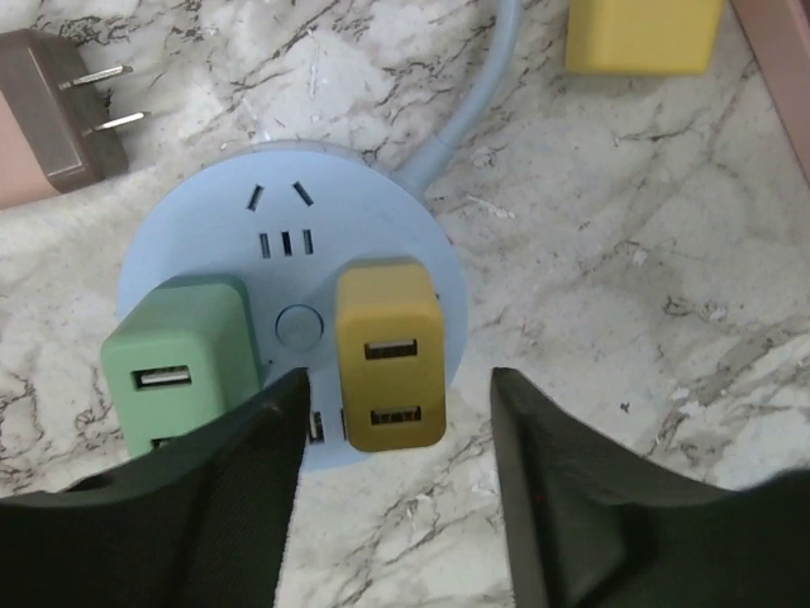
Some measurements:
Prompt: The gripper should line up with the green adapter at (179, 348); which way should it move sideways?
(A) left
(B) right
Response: (A) left

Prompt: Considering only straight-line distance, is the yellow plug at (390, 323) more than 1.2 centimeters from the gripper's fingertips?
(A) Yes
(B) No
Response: (A) Yes

